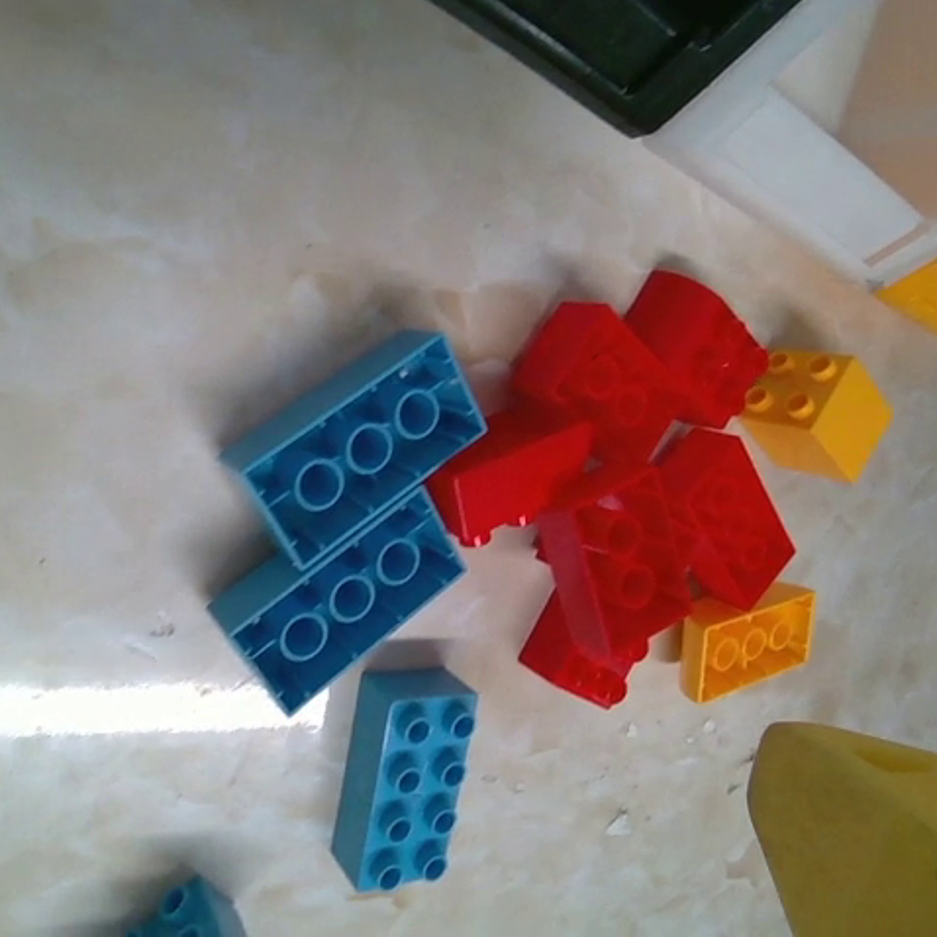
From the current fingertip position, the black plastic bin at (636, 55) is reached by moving 3 inches to the right, 3 inches up and 6 inches forward.
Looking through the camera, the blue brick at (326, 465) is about 8 inches away.
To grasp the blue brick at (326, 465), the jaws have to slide left.
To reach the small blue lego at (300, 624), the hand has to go left.
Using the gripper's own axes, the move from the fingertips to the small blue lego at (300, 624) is 1 inch to the left, 2 inches down and 4 inches forward.
